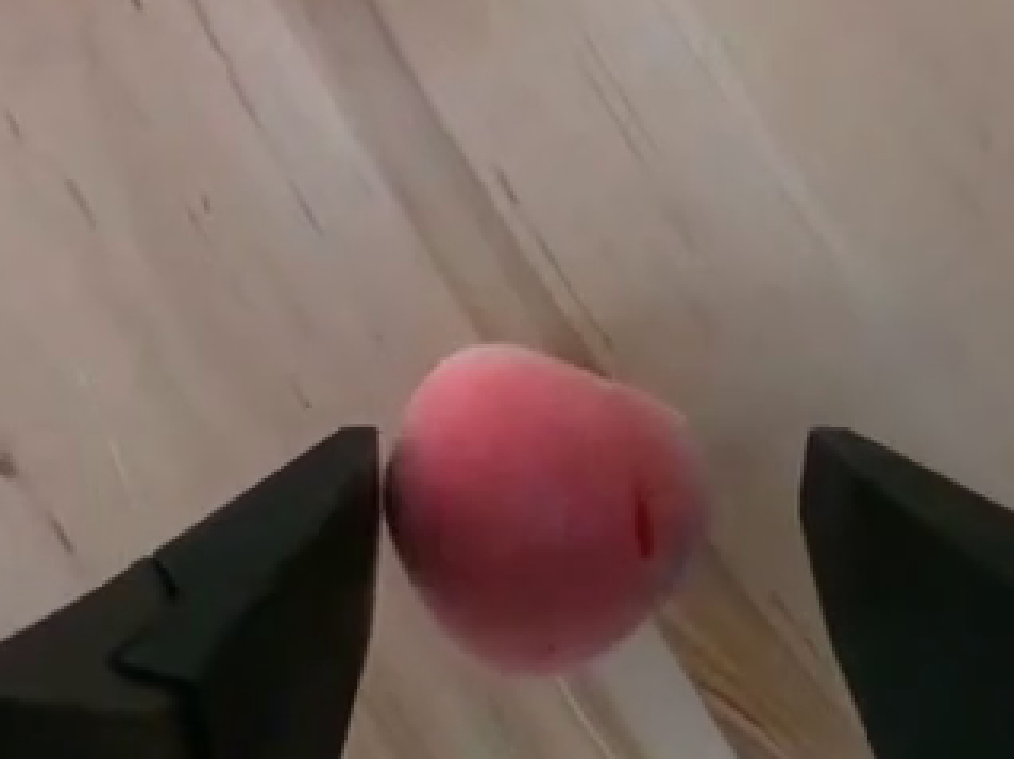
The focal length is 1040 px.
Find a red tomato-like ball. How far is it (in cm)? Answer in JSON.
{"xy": [543, 495], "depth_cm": 9.9}
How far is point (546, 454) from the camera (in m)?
0.099
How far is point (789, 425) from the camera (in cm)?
12.5
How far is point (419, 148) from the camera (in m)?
0.129
